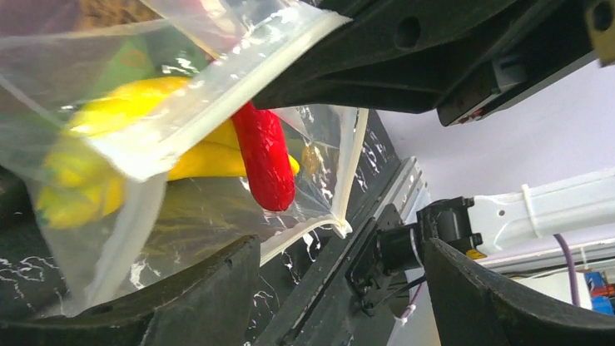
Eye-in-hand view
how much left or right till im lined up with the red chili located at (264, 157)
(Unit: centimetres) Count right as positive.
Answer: -5.0
